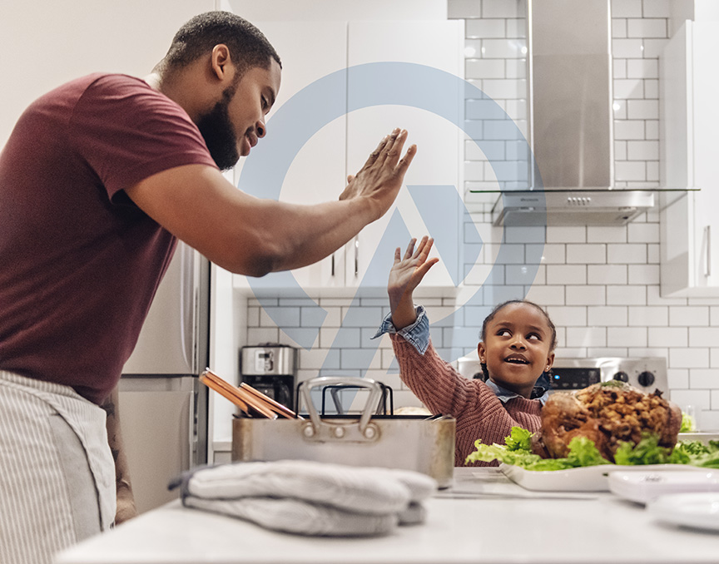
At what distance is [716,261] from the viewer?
9.46 ft

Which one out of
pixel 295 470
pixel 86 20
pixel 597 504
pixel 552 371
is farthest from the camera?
pixel 552 371

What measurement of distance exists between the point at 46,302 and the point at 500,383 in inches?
45.6

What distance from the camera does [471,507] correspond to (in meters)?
0.78

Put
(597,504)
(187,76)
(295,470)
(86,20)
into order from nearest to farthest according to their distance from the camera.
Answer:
(295,470)
(597,504)
(187,76)
(86,20)

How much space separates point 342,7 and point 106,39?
37.6 inches

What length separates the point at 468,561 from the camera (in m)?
0.51

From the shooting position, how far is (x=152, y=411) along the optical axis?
2.45m

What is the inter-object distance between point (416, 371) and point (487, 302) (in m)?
1.57

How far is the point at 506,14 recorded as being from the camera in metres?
3.36

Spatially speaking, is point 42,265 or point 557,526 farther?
point 42,265

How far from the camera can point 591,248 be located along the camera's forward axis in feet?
10.7

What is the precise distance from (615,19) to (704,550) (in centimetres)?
327

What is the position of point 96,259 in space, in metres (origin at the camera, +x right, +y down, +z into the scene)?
(-0.41, -0.04, 1.13)

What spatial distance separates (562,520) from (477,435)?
0.99 meters

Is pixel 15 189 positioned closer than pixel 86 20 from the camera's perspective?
Yes

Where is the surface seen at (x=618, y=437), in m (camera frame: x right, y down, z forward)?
(0.35, 0.21, 0.98)

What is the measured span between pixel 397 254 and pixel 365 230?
3.98 feet

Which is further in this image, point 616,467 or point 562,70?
point 562,70

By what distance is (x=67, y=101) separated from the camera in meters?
1.08

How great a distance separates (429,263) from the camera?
1.54 metres

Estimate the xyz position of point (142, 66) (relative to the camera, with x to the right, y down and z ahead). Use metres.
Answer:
(-0.76, -0.75, 2.56)

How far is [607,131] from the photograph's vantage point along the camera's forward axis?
294 cm
